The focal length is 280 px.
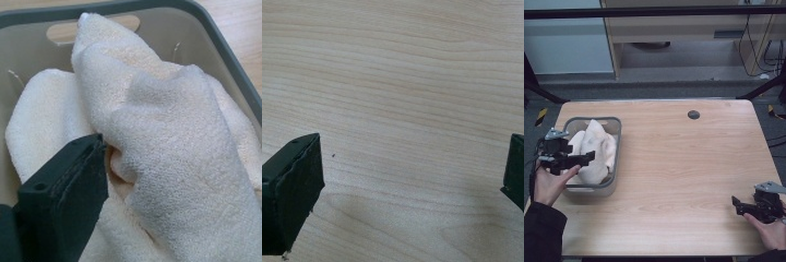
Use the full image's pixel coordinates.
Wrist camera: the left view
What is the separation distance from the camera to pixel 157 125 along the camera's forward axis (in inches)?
5.50

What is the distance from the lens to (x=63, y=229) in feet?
0.229

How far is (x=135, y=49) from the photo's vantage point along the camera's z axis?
0.701 ft

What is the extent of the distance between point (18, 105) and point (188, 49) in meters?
0.156

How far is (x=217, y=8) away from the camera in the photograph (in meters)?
0.384

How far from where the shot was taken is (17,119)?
22.2 cm

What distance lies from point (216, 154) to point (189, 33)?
164 mm

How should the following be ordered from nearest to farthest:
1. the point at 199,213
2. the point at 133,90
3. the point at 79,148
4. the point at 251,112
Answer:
1. the point at 79,148
2. the point at 199,213
3. the point at 133,90
4. the point at 251,112

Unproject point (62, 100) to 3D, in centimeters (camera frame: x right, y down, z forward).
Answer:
(-5.2, -2.4, 23.0)

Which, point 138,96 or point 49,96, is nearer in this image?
point 138,96

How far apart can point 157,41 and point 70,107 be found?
0.115 m

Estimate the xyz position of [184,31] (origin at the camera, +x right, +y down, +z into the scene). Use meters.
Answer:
(0.051, -0.095, 0.262)

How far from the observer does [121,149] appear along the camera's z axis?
0.152 m

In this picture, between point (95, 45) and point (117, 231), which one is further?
point (95, 45)

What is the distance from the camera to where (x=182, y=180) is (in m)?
0.128

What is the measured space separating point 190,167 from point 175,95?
41 millimetres

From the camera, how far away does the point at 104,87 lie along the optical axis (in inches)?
7.10

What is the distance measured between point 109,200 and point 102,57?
10.1cm

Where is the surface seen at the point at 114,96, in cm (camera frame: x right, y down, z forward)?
(-0.9, -2.1, 17.3)

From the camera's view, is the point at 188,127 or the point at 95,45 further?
the point at 95,45

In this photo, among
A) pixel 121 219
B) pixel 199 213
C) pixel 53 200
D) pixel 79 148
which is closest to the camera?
pixel 53 200

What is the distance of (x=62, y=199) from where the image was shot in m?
0.070

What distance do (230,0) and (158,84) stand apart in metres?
0.317
